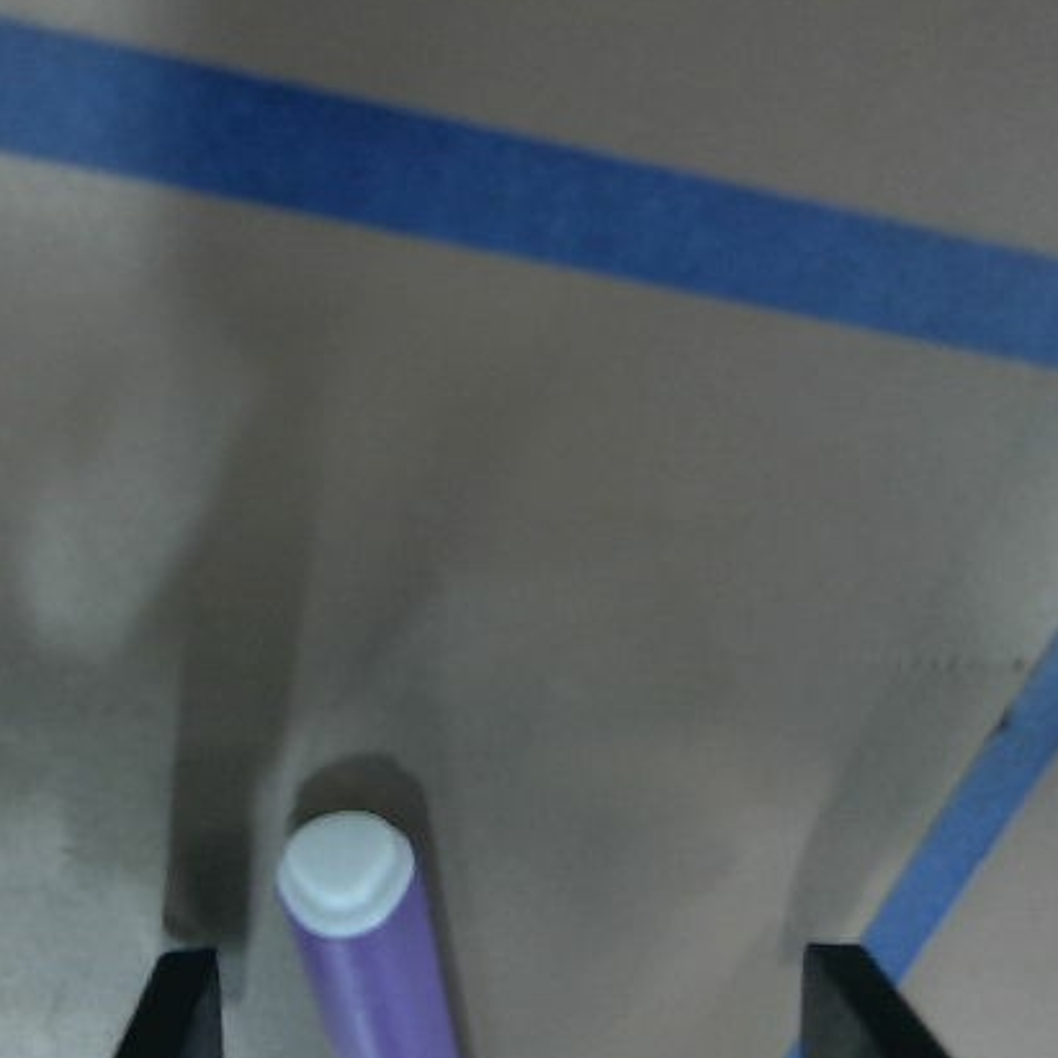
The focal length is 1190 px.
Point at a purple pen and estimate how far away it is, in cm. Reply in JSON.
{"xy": [351, 884], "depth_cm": 12.9}
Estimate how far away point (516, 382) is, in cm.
11.0
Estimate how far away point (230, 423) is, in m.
0.109
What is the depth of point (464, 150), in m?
0.098
